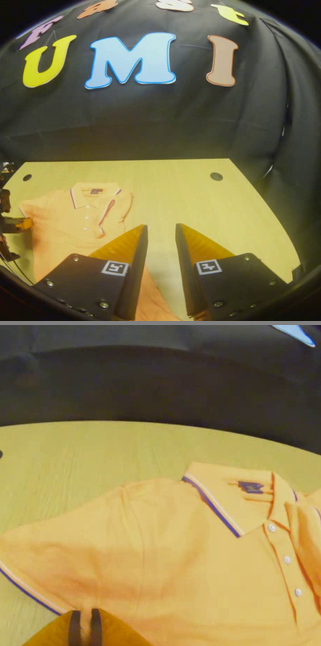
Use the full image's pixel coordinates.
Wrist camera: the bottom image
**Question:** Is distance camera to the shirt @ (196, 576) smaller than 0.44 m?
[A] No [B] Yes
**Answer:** B

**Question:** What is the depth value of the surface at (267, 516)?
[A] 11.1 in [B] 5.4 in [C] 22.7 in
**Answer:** A

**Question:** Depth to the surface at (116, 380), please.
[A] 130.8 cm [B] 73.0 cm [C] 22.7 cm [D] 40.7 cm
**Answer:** D

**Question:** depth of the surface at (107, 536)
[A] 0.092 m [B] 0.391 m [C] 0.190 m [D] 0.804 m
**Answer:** C

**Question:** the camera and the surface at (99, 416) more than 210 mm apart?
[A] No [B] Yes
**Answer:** B

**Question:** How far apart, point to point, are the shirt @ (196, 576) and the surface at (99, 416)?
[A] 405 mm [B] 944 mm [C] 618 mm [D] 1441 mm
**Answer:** A

